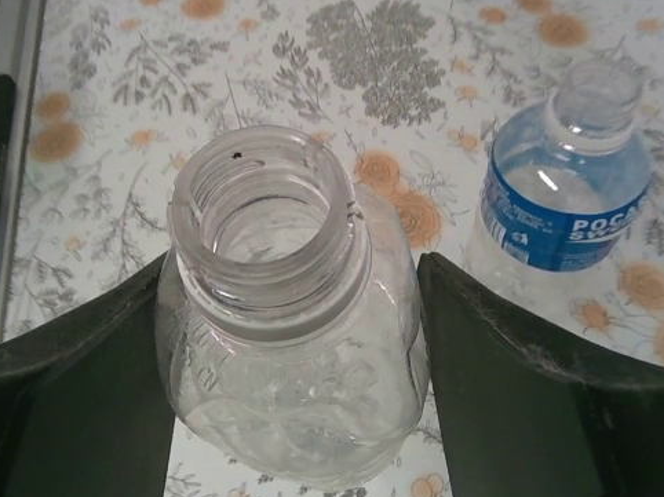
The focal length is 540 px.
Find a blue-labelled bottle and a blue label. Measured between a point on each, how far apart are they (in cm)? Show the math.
Blue-labelled bottle: pixel (569, 164), depth ≈ 20.4 cm
Blue label: pixel (548, 240), depth ≈ 22.3 cm
Gap in the image plane ≈ 3.0 cm
Depth gap = 22.3 − 20.4 = 1.9 cm
Distance = √(gap in the image plane² + depth gap²) = √(3.0² + 1.9²) = 3.6 cm
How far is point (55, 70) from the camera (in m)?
0.457
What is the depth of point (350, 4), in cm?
47.3
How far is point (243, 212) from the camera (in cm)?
11.4
